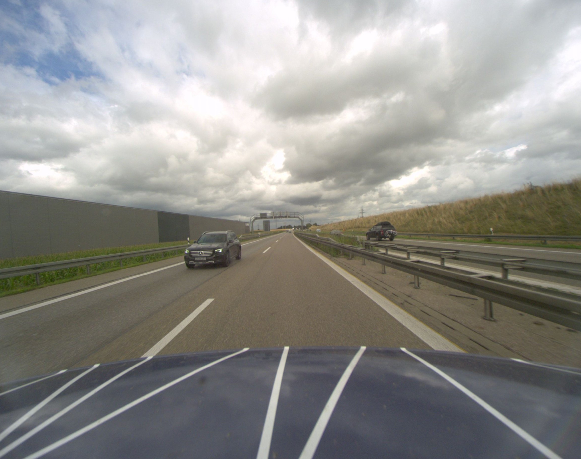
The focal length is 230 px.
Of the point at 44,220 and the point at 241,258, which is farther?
the point at 44,220

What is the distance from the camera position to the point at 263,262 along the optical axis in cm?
1236

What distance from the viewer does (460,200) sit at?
131ft

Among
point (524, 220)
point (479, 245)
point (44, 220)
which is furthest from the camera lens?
point (44, 220)

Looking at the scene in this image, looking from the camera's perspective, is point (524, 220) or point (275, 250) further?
point (524, 220)

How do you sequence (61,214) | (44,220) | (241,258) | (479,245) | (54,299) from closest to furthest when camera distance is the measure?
1. (54,299)
2. (241,258)
3. (479,245)
4. (44,220)
5. (61,214)

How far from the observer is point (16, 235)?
47.4 m

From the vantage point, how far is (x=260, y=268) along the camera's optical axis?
1036 cm

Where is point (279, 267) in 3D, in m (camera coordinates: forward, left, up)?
(10.38, 0.52, -1.77)

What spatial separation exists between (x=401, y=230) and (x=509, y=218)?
13758 mm

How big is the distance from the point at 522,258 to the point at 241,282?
40.8 feet

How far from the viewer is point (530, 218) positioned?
23.1 metres

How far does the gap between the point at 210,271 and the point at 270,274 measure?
2979 mm

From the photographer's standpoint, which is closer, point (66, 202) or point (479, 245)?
point (479, 245)

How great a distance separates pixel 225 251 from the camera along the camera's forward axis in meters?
10.1

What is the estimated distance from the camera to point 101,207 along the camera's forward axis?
6931 cm

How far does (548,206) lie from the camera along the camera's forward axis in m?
22.9

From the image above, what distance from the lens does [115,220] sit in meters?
74.5

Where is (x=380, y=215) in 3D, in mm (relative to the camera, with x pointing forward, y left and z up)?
(70020, -27414, 4189)

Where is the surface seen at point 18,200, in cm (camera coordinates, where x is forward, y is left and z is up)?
(4824, 5898, 636)

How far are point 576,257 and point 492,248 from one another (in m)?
4.51

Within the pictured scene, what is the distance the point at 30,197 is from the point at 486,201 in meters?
88.4

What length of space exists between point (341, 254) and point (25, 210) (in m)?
71.7
